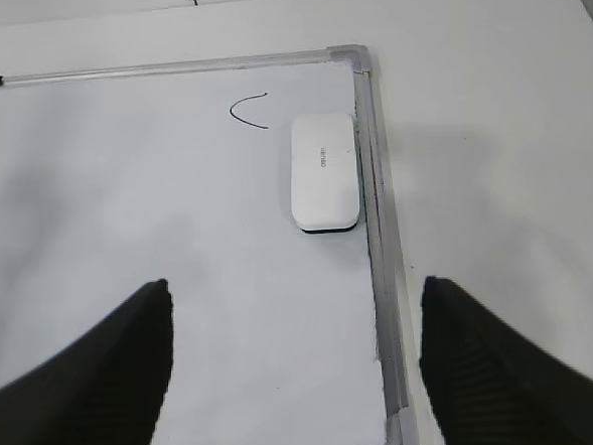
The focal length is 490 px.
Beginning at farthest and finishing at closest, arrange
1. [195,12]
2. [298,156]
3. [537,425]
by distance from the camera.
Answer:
[195,12], [298,156], [537,425]

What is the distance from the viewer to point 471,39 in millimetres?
564

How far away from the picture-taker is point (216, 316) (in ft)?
1.370

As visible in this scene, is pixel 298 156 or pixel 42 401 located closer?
pixel 42 401

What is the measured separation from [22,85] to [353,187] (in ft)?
1.451

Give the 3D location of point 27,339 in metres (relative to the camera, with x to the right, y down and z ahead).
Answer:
(-0.228, 0.099, 0.427)

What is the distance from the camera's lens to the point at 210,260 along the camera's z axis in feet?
1.466

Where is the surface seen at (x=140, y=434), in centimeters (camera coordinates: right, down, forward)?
(-3.0, 4.1, 9.7)

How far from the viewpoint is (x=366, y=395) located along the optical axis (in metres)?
0.367

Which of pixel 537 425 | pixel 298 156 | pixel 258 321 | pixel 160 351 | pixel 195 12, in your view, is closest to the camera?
pixel 537 425

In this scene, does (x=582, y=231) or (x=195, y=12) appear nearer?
(x=582, y=231)

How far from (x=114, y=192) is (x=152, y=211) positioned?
52 mm

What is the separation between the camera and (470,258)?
16.76 inches

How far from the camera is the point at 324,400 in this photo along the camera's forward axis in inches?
14.58

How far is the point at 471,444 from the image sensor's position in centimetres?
9.1

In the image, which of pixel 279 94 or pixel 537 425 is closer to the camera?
pixel 537 425

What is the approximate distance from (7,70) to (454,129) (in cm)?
55.4

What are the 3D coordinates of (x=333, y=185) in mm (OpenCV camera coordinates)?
(35, -34, 459)

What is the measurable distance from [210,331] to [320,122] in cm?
24.0

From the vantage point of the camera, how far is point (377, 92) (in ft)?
1.772

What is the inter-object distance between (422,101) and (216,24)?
0.290 meters

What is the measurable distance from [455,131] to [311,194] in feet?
0.543

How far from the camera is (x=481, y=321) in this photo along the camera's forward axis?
3.68 inches
